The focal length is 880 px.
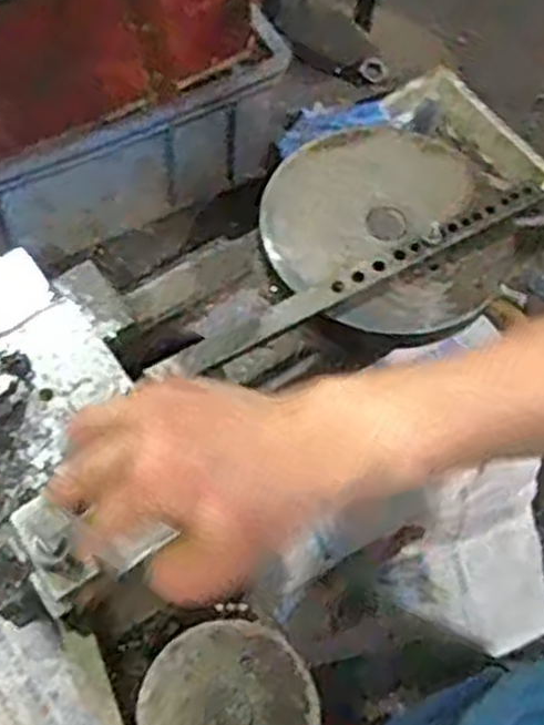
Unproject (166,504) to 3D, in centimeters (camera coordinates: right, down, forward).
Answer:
(-4.1, 5.5, 33.7)

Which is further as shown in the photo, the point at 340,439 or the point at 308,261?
the point at 308,261

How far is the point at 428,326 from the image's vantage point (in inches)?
25.36

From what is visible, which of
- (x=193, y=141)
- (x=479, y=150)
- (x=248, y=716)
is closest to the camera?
(x=248, y=716)

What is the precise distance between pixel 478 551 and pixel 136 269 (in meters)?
0.425

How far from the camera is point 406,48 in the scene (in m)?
2.099

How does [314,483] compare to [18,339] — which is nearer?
[314,483]

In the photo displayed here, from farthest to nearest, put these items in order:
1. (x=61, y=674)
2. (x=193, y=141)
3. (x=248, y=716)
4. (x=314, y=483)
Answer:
1. (x=193, y=141)
2. (x=61, y=674)
3. (x=248, y=716)
4. (x=314, y=483)

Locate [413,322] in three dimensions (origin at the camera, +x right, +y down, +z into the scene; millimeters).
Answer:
(101, -29, 646)

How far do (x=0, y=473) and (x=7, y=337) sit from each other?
92mm

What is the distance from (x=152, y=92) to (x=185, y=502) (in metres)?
0.478

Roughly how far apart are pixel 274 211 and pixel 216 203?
169mm

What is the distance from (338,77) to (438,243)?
0.355 m

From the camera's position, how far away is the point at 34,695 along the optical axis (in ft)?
2.059

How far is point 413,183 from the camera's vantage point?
0.696 metres

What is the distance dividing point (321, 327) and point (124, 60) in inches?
10.63

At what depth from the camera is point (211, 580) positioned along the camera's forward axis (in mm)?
351

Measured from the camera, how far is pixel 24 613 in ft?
1.810

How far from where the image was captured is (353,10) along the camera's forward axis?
2.021m

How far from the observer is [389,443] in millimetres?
366

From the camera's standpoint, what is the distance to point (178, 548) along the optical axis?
1.134 ft

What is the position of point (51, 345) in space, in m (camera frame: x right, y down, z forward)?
(-0.142, -0.011, 0.555)

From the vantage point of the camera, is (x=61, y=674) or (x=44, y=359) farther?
(x=61, y=674)
